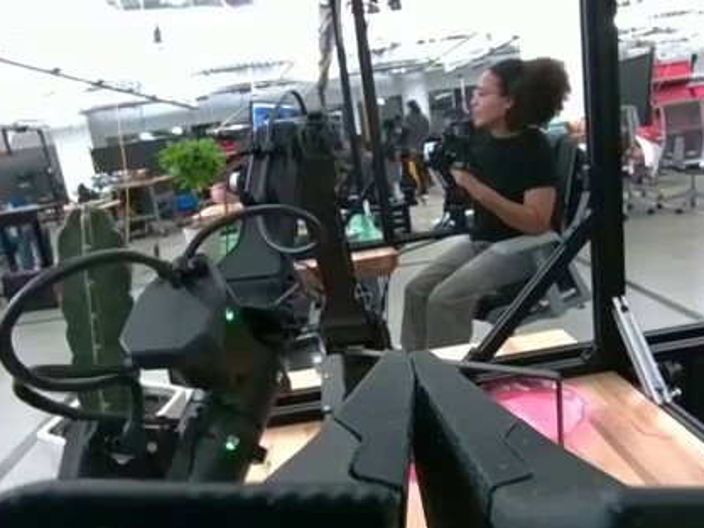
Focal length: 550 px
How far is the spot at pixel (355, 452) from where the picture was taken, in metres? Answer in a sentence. The spot at pixel (355, 452) lies at roughly 0.06 m from the camera.
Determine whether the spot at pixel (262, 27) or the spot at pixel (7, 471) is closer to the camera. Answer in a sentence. Between the spot at pixel (262, 27) and the spot at pixel (7, 471), the one closer to the camera is the spot at pixel (7, 471).
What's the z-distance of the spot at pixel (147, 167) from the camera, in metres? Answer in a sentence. In this image, the depth of the spot at pixel (147, 167) is roughly 5.16 m.
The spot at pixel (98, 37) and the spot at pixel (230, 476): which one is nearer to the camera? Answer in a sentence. For the spot at pixel (98, 37) versus the spot at pixel (230, 476), closer to the camera is the spot at pixel (230, 476).
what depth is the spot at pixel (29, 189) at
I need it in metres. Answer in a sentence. In camera coordinates, the spot at pixel (29, 189) has a depth of 5.17 m.
